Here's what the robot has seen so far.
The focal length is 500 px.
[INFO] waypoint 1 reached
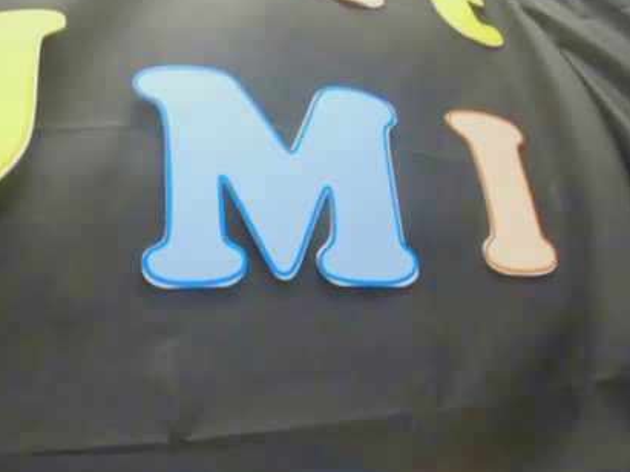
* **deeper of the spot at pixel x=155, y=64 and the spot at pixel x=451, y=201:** The spot at pixel x=451, y=201.
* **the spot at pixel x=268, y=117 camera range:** 24 inches.
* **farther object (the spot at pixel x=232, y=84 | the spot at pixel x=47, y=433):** The spot at pixel x=232, y=84.
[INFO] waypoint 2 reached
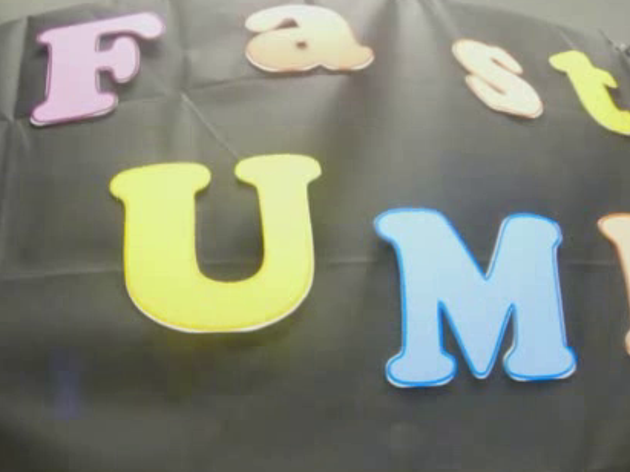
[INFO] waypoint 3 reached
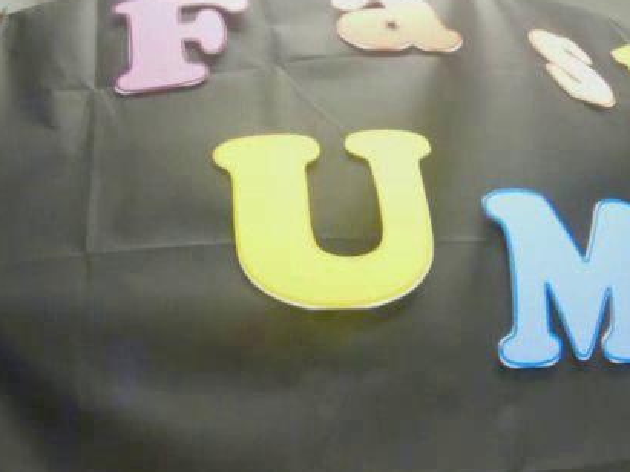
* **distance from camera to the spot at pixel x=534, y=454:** 26 inches.
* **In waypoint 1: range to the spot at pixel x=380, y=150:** 26 inches.
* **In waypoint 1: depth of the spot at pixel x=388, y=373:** 22 inches.
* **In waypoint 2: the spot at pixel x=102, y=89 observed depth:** 37 inches.
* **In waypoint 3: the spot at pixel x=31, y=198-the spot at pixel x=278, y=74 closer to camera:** The spot at pixel x=31, y=198.
